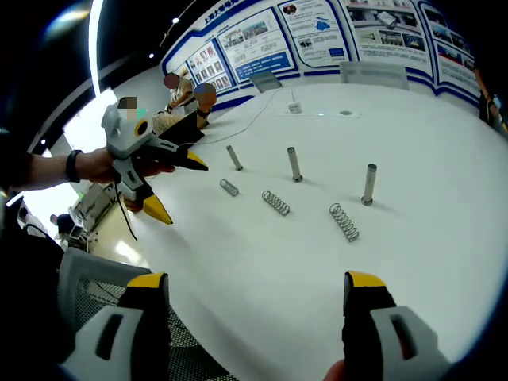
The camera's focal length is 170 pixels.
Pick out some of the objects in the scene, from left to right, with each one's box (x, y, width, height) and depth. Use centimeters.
wall poster: [187, 40, 46, 52]; 239.5 cm
metal spring: [220, 179, 19, 18]; 31.1 cm
gray mesh chair: [249, 71, 34, 22]; 172.3 cm
metal spring: [262, 190, 29, 26]; 22.9 cm
metal pin: [287, 147, 15, 36]; 26.0 cm
metal spring: [329, 203, 31, 39]; 16.7 cm
metal pin: [361, 164, 16, 42]; 18.4 cm

